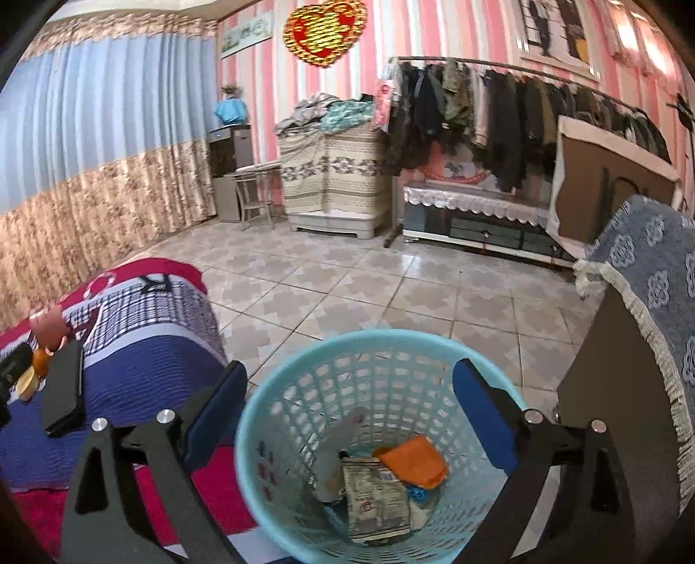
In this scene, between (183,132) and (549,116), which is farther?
(183,132)

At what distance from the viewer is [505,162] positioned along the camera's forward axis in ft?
4.08

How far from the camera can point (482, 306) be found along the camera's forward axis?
1.17m

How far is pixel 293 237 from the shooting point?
6.735 feet

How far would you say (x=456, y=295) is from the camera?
1269 mm

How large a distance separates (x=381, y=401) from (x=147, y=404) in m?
0.28

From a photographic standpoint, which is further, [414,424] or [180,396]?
[414,424]

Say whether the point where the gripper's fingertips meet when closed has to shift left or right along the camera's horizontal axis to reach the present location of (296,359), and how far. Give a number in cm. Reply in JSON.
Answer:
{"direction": "left", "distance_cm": 5.4}

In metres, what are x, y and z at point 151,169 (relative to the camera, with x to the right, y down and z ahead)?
(-1.909, -1.120, 1.889)

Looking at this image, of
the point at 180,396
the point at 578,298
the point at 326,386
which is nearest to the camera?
the point at 180,396

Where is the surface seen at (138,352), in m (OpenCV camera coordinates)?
(-0.253, 0.082, 0.241)

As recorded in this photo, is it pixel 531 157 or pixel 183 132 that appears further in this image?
pixel 183 132

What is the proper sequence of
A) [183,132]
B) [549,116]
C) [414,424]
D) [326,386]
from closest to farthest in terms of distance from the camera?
1. [326,386]
2. [414,424]
3. [549,116]
4. [183,132]

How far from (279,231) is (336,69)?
5.091 ft

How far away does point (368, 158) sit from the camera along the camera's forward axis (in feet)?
5.41

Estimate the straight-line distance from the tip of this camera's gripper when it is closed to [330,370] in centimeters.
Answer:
16.9

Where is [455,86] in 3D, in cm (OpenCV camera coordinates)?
(58.0, -108.2, 107.4)

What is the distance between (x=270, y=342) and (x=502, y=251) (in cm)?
154.0

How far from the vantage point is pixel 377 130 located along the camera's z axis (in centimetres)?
153.6

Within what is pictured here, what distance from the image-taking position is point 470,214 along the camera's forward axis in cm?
160.4

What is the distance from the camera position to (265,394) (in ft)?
0.73

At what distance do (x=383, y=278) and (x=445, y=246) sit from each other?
67.1cm

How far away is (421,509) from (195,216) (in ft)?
10.05

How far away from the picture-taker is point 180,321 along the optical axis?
32.1 cm

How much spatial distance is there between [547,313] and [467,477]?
1217 mm

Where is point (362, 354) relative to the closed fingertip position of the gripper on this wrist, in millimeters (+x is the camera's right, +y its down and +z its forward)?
(14, 41, 163)

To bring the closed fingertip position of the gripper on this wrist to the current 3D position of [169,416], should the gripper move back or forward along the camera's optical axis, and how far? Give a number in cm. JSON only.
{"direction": "back", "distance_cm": 6.9}
